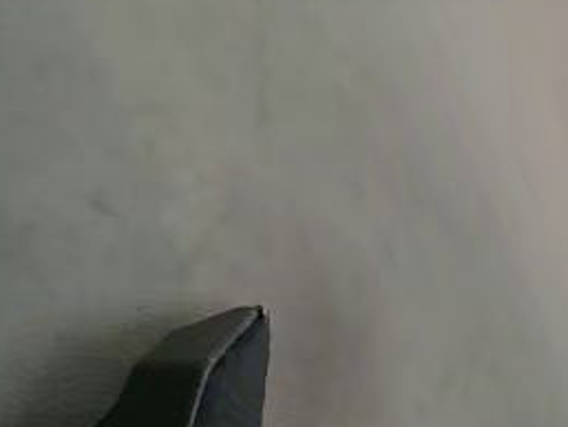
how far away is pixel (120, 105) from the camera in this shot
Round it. Around 11 centimeters.
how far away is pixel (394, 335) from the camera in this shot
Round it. Around 15 centimeters.
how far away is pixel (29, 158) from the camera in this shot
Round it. Around 10 centimeters.
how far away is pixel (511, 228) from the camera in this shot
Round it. Around 22 centimeters.
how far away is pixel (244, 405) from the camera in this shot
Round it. Around 10 centimeters.
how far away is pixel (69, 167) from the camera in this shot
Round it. Around 10 centimeters.
